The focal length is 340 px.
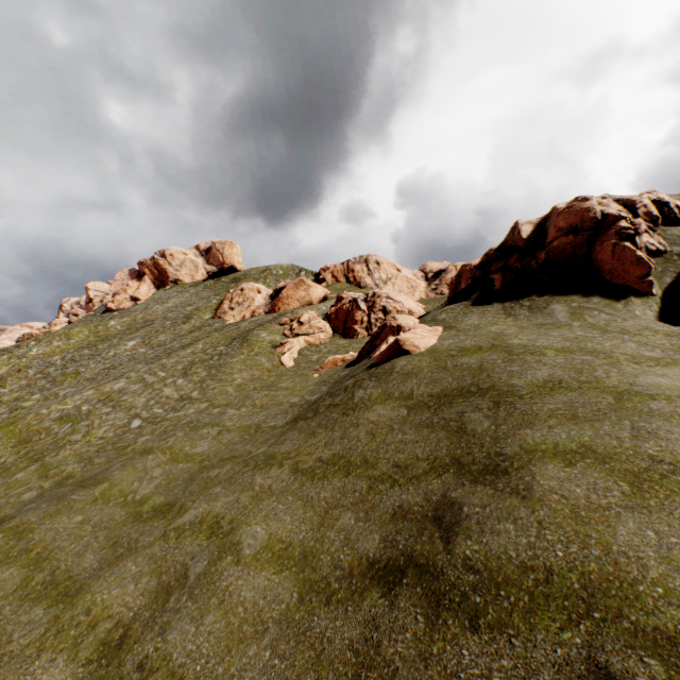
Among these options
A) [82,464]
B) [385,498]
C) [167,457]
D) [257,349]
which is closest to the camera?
[385,498]

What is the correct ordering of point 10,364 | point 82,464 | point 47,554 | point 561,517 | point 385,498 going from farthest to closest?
point 10,364, point 82,464, point 47,554, point 385,498, point 561,517

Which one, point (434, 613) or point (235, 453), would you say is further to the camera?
point (235, 453)

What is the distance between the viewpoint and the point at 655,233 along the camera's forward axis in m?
18.4

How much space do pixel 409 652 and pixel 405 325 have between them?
19.1m

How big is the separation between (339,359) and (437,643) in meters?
23.7

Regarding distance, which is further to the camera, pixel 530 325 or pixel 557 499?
pixel 530 325

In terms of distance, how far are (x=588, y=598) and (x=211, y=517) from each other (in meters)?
10.0

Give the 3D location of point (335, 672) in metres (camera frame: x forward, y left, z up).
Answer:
(5.70, 0.08, -5.56)

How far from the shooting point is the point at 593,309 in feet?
52.5

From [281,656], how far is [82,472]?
1863cm

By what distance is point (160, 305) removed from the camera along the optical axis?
7300cm

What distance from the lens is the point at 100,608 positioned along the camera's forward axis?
885 cm

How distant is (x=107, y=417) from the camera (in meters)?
27.2

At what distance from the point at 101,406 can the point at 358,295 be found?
2941cm

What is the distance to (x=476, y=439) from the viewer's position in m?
9.71

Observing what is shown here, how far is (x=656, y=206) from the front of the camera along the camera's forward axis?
18953 millimetres

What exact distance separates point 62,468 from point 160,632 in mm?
18260

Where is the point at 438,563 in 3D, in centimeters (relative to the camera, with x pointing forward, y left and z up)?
(647, -187, -426)

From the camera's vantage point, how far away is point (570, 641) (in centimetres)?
468

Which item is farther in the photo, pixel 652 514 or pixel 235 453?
pixel 235 453

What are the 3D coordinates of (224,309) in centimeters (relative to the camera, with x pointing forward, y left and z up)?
(5931, 2011, 528)

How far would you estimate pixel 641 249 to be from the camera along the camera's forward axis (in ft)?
57.6
